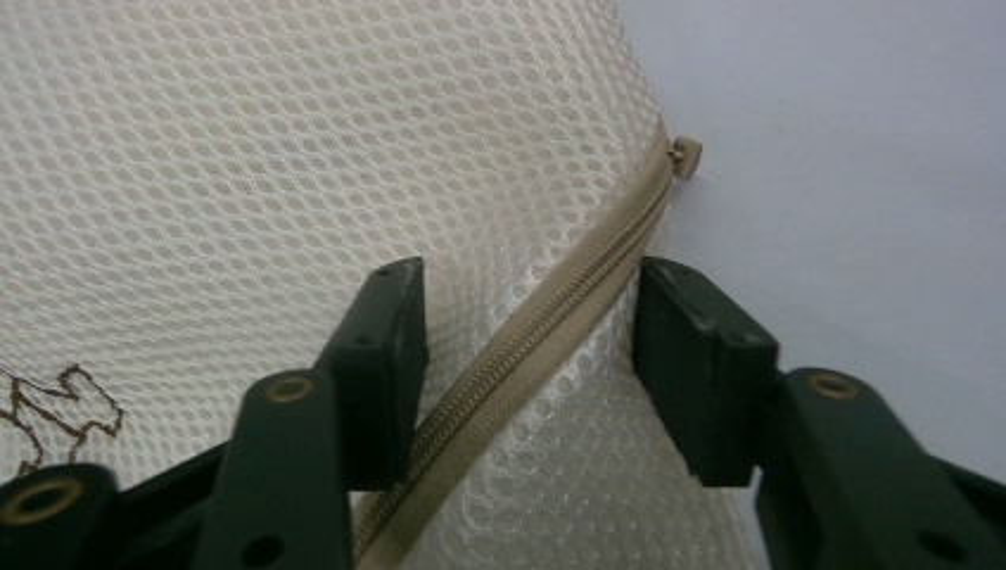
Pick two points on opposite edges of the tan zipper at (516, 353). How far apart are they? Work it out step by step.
Physical span ≈ 1.2 cm
Opposite edges: (495, 336), (547, 378)
Span in pixels = √((547 − 495)² + (378 − 336)²) = 67 px
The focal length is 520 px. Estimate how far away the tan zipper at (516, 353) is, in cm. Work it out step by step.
Depth = focal length × physical span / span in pixels = 520 × 1.2 / 67 = 9.3 cm
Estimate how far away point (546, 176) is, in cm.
10.6
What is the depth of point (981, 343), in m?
0.113
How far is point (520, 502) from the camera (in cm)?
8.7
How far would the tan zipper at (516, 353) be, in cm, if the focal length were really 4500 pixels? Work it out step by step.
Depth = focal length × physical span / span in pixels = 4500 × 1.2 / 67 = 80.6 cm
